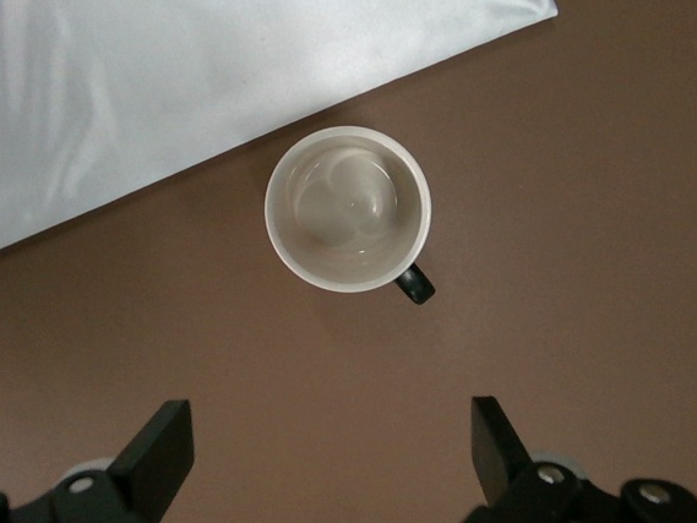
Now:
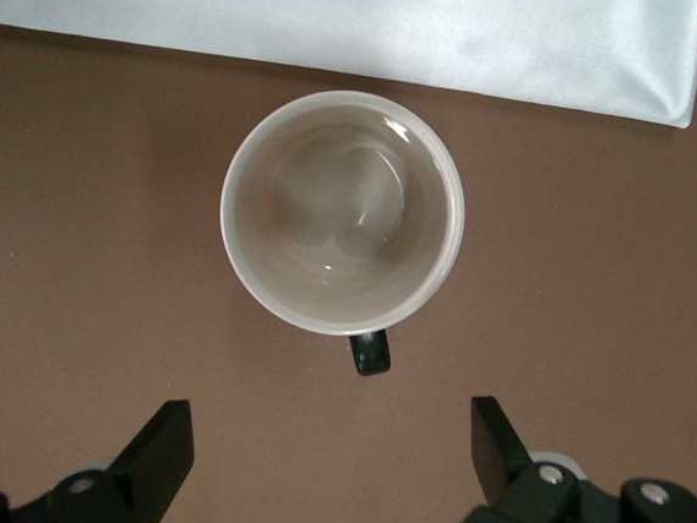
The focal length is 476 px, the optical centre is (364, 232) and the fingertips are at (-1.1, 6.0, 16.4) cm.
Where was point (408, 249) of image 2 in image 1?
[407, 210]
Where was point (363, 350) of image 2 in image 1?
[411, 287]
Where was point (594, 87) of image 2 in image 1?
[475, 26]
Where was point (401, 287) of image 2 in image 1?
[412, 234]
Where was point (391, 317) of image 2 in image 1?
[412, 254]
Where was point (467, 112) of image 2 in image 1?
[398, 95]
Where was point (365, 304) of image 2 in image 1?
[396, 258]
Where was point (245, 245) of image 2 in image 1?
[303, 263]
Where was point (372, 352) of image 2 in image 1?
[418, 285]
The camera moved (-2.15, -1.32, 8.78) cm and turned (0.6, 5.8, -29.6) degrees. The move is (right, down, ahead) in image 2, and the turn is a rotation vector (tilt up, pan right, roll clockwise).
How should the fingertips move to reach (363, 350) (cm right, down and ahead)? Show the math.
In image 1: (411, 287)
Lens distortion: small
Without the rotation = (411, 287) rotated by (-0.6, -5.8, 29.6) degrees = (330, 296)
Disparity in y = 296 - 350 = -54 px
Pixels from centre = 296 - 232 = 64 px
Depth = (focal length · move down - pixels from centre · move ahead) / disparity = (476 · (-1.32) - 64 · 8.78) / (-54) = (-628.32 - 561.92) / (-54) = -1190.24 / (-54) = 22.0 cm
Right of the camera = (x - centre x) · depth / focal length = (363 - 364) · 22.0 / 476 = 0.0 cm
Down from the camera = (y - centre y) · depth / focal length = (350 - 232) · 22.0 / 476 = 5.5 cm
From the fingertips = (right, down, depth) - fingertips = (0.0, 5.5, 22.0) - (-1.1, 6.0, 16.4) = (1.1, -0.5, 5.6) cm
Would the fingertips close on that exact spot? no
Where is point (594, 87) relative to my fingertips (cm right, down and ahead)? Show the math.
In image 1: (475, 26)
Lens distortion: small
Without the rotation = (475, 26) rotated by (-0.6, -5.8, 29.6) degrees = (509, 104)
Disparity in x = 509 - 594 = -85 px
Pixels from centre = 509 - 364 = 145 px
Depth = (focal length · move right - pixels from centre · move ahead) / disparity = (476 · (-2.15) - 145 · 8.78) / (-85) = (-1023.4 - 1273.1) / (-85) = -2296.5 / (-85) = 27.0 cm
Right of the camera ≈ 13.2 cm
Down from the camera ≈ -8.3 cm
From the fingertips = (right, down, depth) - fingertips = (13.2, -8.3, 27.0) - (-1.1, 6.0, 16.4) = (14.3, -14.3, 10.6) cm
Would the fingertips close on that exact spot? no
